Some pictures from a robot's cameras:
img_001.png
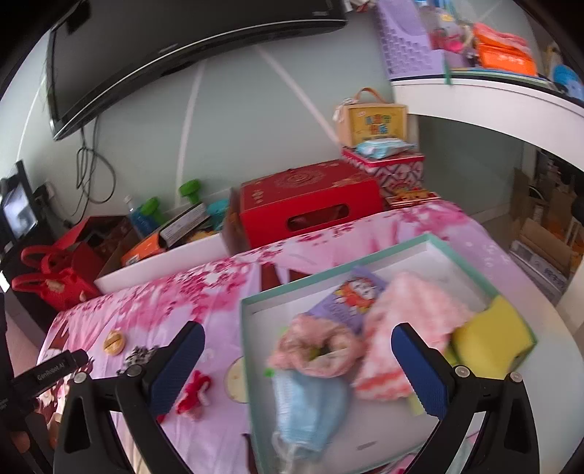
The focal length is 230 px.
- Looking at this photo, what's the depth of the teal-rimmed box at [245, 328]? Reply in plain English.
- 26 cm or so.
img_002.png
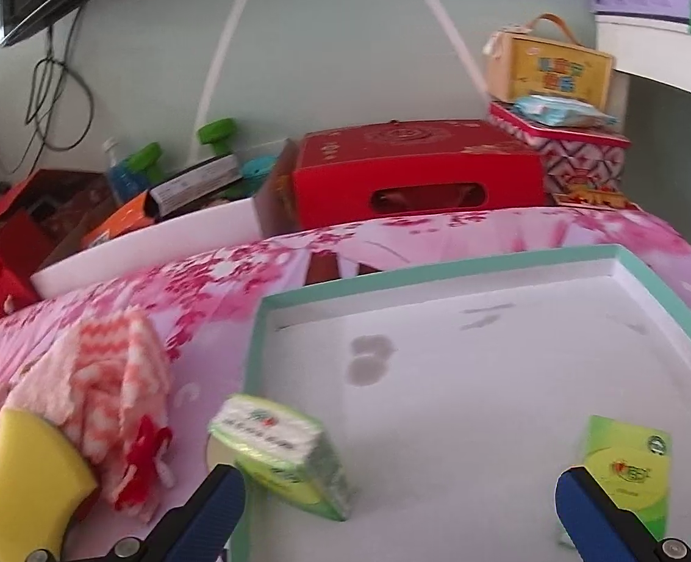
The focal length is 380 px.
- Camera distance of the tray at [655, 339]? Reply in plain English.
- That's 20 cm.
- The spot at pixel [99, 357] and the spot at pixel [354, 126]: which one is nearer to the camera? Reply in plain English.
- The spot at pixel [99, 357] is nearer the lens.
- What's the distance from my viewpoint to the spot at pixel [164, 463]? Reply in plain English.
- Looks like 19 cm.
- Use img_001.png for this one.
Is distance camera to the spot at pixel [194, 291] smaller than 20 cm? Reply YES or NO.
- NO
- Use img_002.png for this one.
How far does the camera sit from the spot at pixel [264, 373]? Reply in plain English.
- About 23 cm.
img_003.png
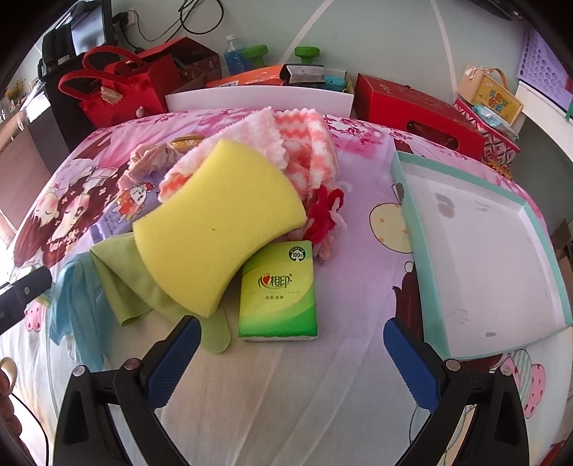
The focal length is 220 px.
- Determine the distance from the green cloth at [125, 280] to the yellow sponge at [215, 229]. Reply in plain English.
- 8 cm or so.
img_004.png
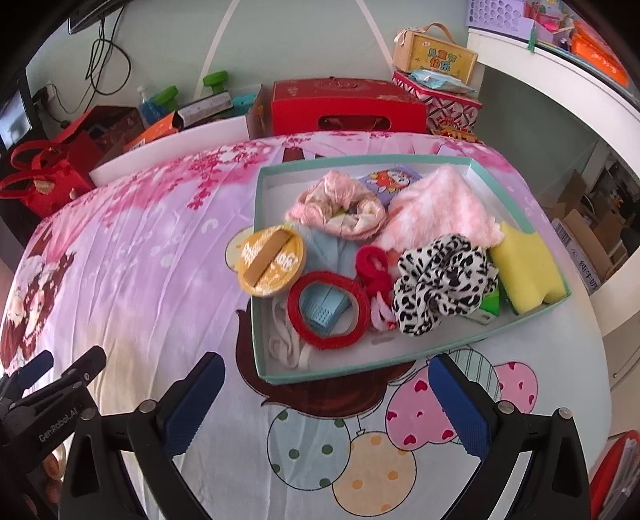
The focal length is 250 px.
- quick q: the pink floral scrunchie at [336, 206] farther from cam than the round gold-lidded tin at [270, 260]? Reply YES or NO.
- YES
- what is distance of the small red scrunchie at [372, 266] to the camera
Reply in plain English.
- 17 cm from the camera.
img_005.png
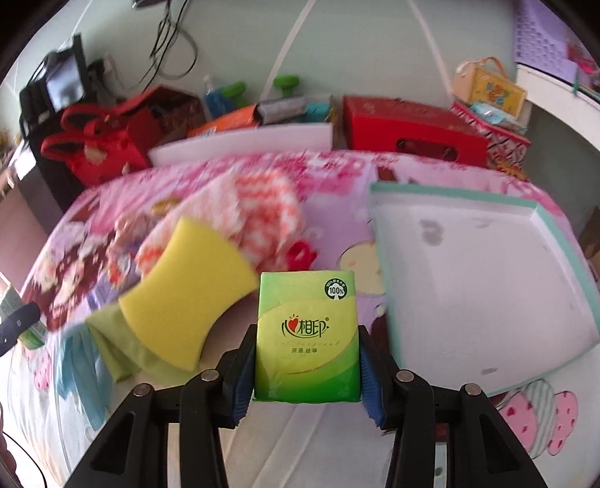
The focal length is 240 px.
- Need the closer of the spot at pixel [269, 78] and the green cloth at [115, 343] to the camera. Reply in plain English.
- Going with the green cloth at [115, 343].
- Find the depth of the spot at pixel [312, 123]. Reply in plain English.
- The camera is 54 cm from the spot at pixel [312, 123].
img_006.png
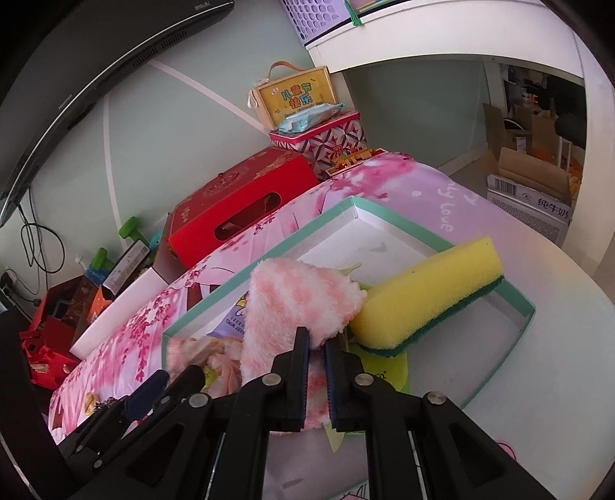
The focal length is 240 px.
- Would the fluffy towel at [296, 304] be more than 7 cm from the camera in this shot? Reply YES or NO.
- YES
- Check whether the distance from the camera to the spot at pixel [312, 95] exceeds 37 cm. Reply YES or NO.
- YES
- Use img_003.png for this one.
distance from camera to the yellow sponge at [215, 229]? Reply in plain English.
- Close to 12 cm.
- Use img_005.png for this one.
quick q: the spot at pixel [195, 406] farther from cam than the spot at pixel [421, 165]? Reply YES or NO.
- NO
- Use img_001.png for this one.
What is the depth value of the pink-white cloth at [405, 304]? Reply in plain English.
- It's roughly 17 cm from the lens.
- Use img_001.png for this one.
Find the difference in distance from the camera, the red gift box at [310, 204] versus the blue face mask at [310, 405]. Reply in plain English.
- By about 34 cm.
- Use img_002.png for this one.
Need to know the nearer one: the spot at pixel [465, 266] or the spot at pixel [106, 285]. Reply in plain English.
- The spot at pixel [465, 266], by the look of it.
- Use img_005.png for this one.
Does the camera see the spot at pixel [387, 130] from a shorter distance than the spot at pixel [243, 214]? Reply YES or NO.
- NO
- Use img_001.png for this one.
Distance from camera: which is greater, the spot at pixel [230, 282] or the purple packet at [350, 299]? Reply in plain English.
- The spot at pixel [230, 282] is the more distant one.
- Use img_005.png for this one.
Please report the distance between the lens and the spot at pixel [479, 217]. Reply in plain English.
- About 25 cm.
